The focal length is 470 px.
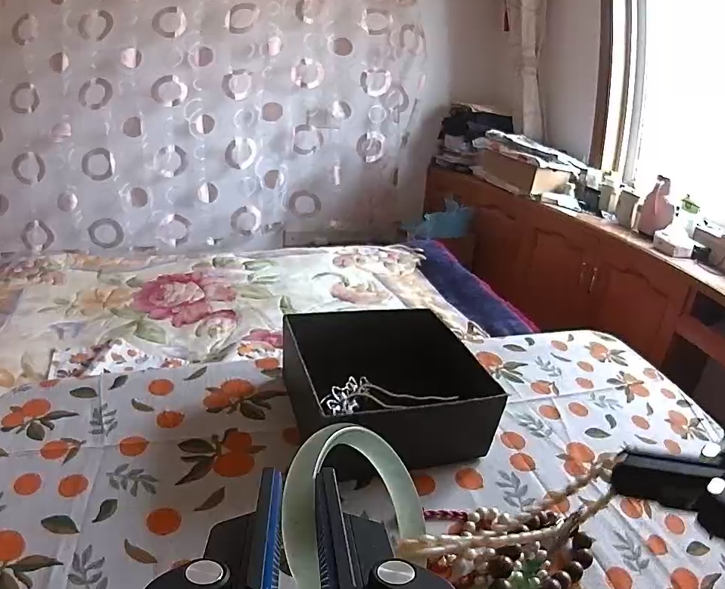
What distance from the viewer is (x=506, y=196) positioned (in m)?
1.903

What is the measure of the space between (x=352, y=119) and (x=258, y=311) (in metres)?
1.372

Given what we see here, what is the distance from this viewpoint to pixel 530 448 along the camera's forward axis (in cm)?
32.8

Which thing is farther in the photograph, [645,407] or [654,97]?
[654,97]

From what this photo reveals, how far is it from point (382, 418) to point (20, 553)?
23.0 centimetres

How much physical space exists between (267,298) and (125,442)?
884 millimetres

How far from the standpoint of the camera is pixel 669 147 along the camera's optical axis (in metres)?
1.638

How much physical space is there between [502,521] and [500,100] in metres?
2.425

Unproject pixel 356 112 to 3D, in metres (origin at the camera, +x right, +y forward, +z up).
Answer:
(-0.010, 2.114, 0.875)

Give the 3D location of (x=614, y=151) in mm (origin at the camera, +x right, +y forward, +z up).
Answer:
(1172, 1867, 694)

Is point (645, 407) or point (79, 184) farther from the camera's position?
point (79, 184)

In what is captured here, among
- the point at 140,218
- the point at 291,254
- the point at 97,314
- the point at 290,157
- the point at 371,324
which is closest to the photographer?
the point at 371,324

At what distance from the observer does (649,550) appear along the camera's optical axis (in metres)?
0.240

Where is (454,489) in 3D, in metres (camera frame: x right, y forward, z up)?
(0.063, 0.283, -0.125)

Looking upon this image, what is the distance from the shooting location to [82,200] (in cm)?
176.3

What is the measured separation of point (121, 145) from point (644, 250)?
2040 millimetres

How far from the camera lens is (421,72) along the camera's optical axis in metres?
2.166

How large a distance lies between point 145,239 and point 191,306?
1.092 metres

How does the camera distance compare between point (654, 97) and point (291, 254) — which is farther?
point (654, 97)

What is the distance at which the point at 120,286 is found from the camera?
3.731 feet

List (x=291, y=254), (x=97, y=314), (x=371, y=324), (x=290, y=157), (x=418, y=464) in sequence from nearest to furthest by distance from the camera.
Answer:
1. (x=418, y=464)
2. (x=371, y=324)
3. (x=97, y=314)
4. (x=291, y=254)
5. (x=290, y=157)

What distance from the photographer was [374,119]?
85.14 inches

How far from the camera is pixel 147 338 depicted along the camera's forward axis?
0.922m
